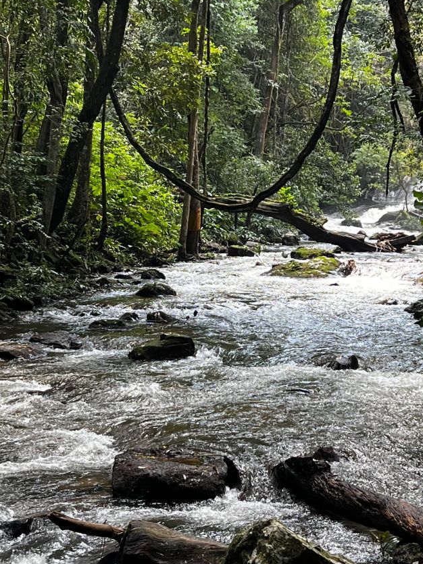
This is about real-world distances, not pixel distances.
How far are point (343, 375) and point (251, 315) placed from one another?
13.3 feet

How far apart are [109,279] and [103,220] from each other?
152 cm

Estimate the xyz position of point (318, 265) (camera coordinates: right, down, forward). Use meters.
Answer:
(2.75, -0.44, 16.98)

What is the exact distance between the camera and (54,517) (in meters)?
3.48

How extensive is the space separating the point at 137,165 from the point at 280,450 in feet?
48.5

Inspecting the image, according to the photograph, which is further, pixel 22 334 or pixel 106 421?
pixel 22 334

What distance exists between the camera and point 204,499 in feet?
14.2

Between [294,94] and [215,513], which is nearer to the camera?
[215,513]

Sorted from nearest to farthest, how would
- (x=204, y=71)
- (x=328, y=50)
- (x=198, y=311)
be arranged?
(x=198, y=311)
(x=204, y=71)
(x=328, y=50)

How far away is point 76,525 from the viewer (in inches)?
136

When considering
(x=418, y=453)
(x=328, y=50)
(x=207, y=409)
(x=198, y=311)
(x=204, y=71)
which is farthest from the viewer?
(x=328, y=50)

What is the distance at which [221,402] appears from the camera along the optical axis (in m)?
6.51

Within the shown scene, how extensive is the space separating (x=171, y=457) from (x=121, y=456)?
0.36 metres

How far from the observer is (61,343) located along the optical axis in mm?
9042

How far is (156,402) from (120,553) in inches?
130

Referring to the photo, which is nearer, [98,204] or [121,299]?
[121,299]

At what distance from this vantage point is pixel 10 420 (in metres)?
5.92

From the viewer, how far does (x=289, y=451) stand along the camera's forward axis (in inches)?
202

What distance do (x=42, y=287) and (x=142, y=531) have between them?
9.57 metres

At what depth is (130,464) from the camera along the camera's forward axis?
14.7 ft

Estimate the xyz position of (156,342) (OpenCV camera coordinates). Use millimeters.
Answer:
(-703, 773, 8538)

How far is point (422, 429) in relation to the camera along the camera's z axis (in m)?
5.63

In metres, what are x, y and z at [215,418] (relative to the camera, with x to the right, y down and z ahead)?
(0.04, 1.22, 6.01)
